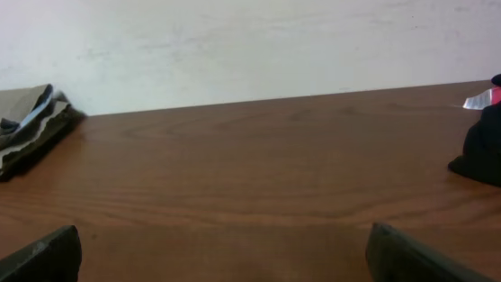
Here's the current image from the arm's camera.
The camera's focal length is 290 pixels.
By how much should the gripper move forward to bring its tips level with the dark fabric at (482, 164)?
8.2 inches

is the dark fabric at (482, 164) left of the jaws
no

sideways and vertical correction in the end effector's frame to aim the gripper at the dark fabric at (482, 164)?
11.2 inches right, 3.3 inches down

